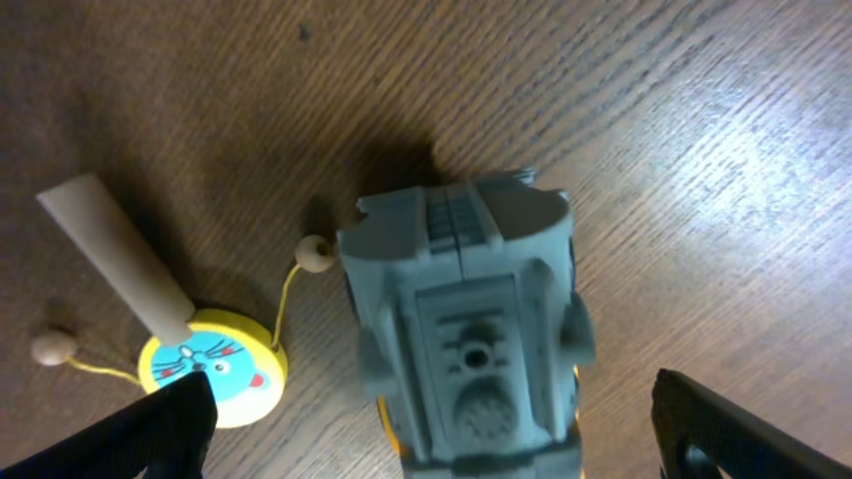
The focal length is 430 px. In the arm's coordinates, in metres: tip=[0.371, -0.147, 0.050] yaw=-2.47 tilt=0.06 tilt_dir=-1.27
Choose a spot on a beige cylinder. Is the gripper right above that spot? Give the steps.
Beige cylinder: at (81, 205)
Going straight down, the gripper lands at: (421, 396)
Error right in the picture: about -0.097 m
Error up in the picture: about 0.031 m
Picture right, in the arm's axes = (cos(yaw), sin(yaw)) = (cos(-2.47), sin(-2.47)) = (-0.783, -0.622)
Picture up, in the arm's axes = (-sin(yaw), cos(yaw)) = (0.622, -0.783)
Move = error right * picture right + error up * picture up = -0.097 * (-0.783, -0.622) + 0.031 * (0.622, -0.783) = (0.095, 0.036) m
New position = tip + move = (0.371, -0.147) + (0.095, 0.036) = (0.466, -0.111) m
Length of the move = sqrt(0.095^2 + 0.036^2) = 0.102 m
Lined up (within 0.02 m)? 0.102 >= 0.02, so no
